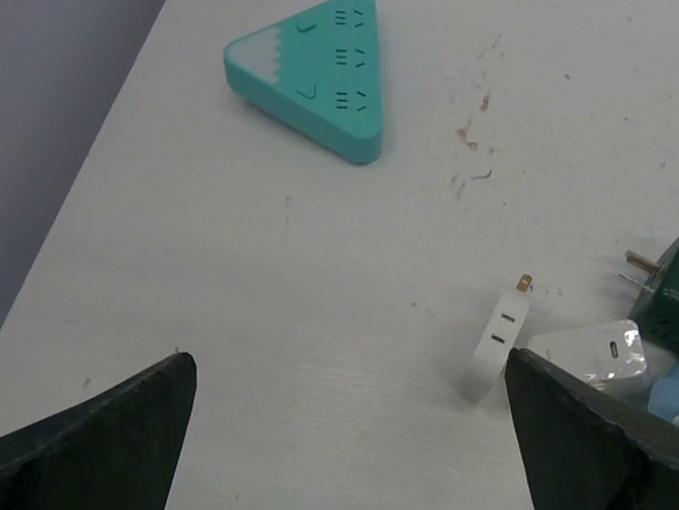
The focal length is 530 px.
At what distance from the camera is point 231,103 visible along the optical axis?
447 mm

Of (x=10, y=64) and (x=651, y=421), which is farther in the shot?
(x=10, y=64)

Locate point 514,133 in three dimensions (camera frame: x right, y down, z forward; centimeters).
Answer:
(13.1, -9.1, 38.9)

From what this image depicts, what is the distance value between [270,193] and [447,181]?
13.2 centimetres

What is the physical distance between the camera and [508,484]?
0.29 meters

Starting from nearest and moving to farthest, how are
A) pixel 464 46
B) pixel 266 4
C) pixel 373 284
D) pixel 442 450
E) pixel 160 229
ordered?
pixel 442 450, pixel 373 284, pixel 160 229, pixel 464 46, pixel 266 4

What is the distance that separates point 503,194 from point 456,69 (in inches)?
4.81

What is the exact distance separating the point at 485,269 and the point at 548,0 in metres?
0.26

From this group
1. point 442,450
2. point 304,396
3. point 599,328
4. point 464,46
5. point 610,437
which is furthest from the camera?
point 464,46

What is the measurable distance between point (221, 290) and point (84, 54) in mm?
267

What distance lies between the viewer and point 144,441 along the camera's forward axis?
0.382 feet

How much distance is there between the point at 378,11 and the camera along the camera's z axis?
1.529ft

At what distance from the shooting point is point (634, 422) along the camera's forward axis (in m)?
0.09

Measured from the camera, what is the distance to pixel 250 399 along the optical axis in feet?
1.10

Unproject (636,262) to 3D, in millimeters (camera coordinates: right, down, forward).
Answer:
(184, 4, 313)

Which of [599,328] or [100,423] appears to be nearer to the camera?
[100,423]

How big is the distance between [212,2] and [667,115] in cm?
40.5

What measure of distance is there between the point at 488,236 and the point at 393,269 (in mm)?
69

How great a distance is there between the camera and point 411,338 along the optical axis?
33.5 cm

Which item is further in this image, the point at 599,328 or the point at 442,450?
the point at 442,450

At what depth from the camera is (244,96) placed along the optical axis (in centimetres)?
42.0

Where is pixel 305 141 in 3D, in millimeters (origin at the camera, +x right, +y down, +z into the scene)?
(-26, -87, 416)

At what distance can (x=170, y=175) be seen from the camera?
0.42 m
